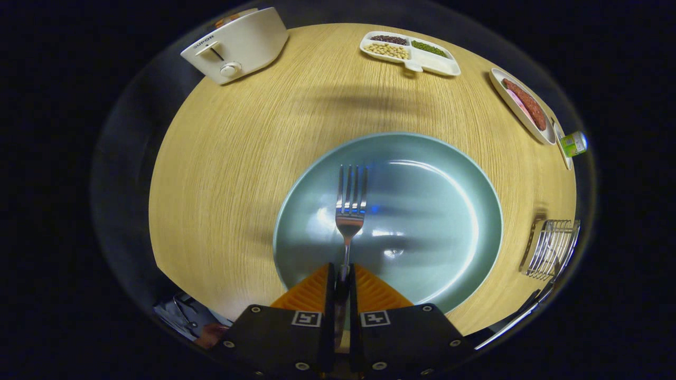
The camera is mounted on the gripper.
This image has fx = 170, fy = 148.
the round wooden table at pixel [237, 158] camera distance	0.180 m
the pale blue-green plate at pixel [454, 174] camera distance	0.138 m
the steel fork at pixel [350, 207] camera distance	0.150 m
the spot at [402, 270] camera distance	0.146 m
the spot at [393, 126] camera distance	0.165 m
